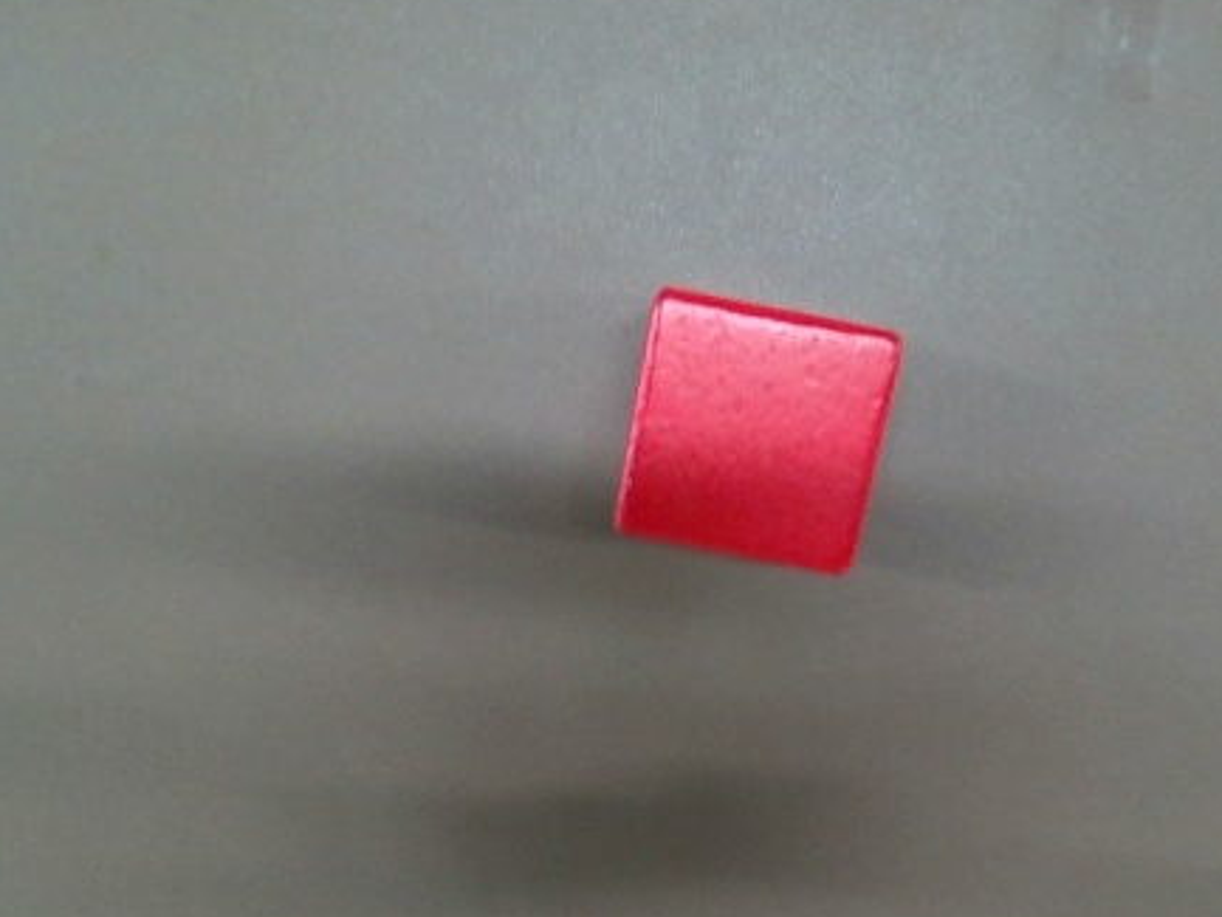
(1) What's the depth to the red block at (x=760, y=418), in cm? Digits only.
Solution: 21.5
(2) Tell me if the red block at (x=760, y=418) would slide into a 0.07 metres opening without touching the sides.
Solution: Yes.
